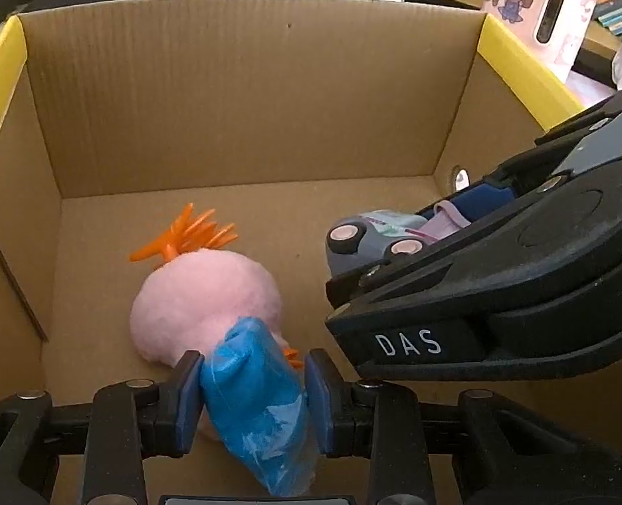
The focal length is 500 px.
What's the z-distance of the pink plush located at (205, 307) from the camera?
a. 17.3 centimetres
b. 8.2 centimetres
a
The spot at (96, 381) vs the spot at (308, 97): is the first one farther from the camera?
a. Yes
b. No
b
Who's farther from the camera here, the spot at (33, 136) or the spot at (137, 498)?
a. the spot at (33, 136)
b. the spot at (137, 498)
a
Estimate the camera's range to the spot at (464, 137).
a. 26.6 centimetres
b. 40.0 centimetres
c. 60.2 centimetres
a
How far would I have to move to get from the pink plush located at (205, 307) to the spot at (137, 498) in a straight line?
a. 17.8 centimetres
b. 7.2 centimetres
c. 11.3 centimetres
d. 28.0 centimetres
c
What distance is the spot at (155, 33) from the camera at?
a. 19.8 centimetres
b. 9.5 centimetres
a
